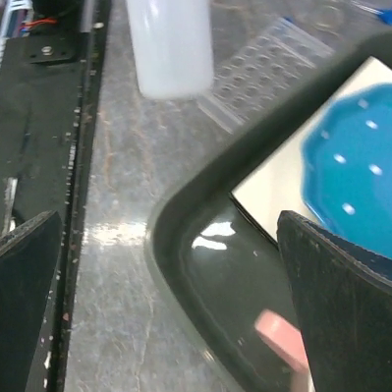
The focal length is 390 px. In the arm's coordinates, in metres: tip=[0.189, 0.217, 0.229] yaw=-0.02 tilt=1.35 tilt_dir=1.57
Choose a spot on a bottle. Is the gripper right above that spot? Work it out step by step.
Bottle: at (167, 14)
Going straight down, the gripper lands at: (194, 304)
Gap right in the image ≈ -0.004 m
Gap up in the image ≈ 0.160 m
Image right, in the arm's axes = (cos(yaw), sin(yaw)) = (cos(-0.02), sin(-0.02)) = (1.000, -0.020)
Image up, in the arm's axes = (-sin(yaw), cos(yaw)) = (0.020, 1.000)
Move = gap right * image right + gap up * image up = -0.004 * (1.000, -0.020) + 0.160 * (0.020, 1.000) = (-0.001, 0.160) m
Target = tip + move = (0.189, 0.217) + (-0.001, 0.160) = (0.188, 0.377) m
Distance to move = sqrt((-0.001)^2 + 0.160^2) = 0.160 m
Lined up (within 0.02 m)? 0.160 >= 0.02, so no
